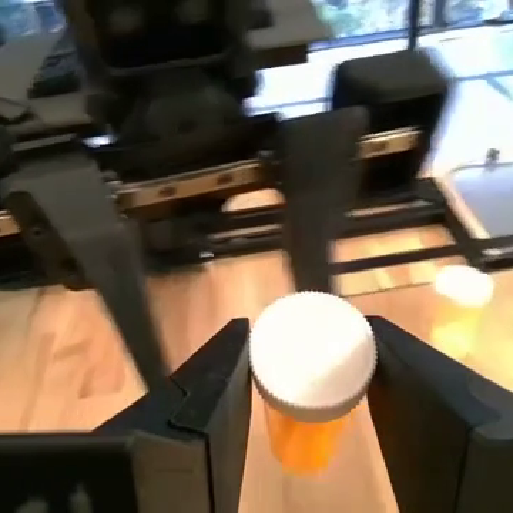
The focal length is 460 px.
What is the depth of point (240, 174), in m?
0.172
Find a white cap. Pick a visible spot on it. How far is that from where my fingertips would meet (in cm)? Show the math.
Where the fingertips would meet: at (313, 335), depth ≈ 10.9 cm
White cap: at (311, 335), depth ≈ 9.7 cm
Forward = object depth − fingertip depth = 9.7 − 10.9 = -1.2 cm
Right of the fingertips ≈ -0.2 cm
Down from the fingertips ≈ -0.2 cm
Straight-line distance = √(forward² + right² + down²) = √((-1.2)² + (-0.2)² + (-0.2)²) = 1.2 cm
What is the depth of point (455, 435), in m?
0.063
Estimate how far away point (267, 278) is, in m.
0.571
